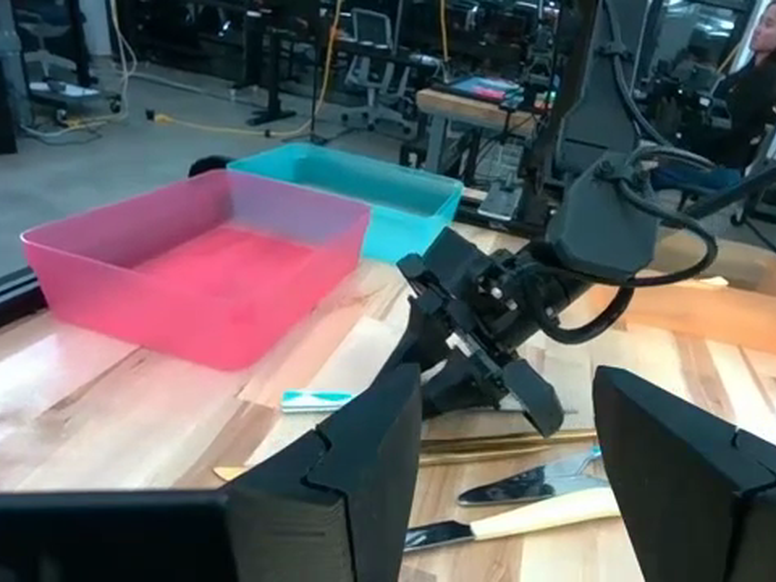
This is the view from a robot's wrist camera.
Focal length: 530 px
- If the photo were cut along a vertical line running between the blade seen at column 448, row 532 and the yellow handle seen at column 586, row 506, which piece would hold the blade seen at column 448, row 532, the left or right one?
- Left.
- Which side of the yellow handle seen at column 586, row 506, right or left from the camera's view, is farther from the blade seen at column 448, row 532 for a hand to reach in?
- Right.
